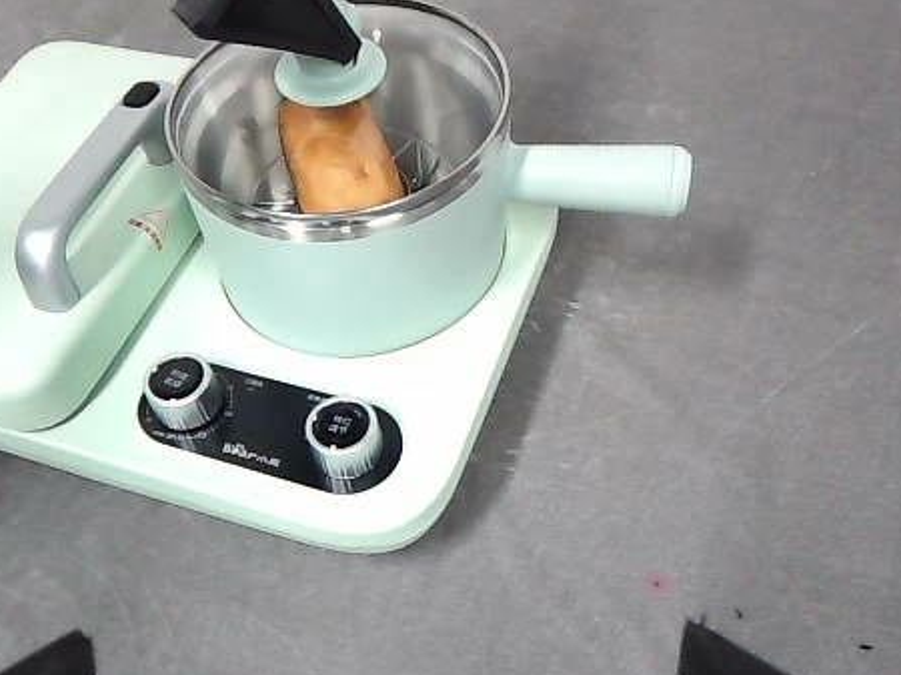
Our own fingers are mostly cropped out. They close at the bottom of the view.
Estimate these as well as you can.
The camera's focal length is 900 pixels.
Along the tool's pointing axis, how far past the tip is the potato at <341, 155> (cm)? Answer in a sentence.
The potato at <341, 155> lies ahead of the gripper tips, along the gripper axis, by 32.0 cm.
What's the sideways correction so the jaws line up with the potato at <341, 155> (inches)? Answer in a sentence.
The lateral move that lines the hand up with the potato at <341, 155> is 0.8 in left.
